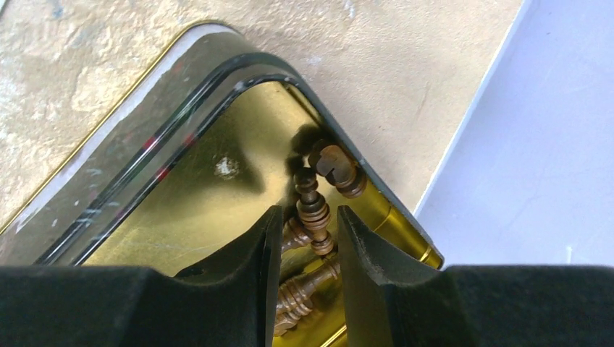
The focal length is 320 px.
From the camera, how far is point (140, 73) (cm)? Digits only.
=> 10.5
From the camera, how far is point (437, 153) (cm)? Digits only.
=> 21.4
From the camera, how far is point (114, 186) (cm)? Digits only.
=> 7.7
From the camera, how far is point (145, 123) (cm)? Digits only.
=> 8.3
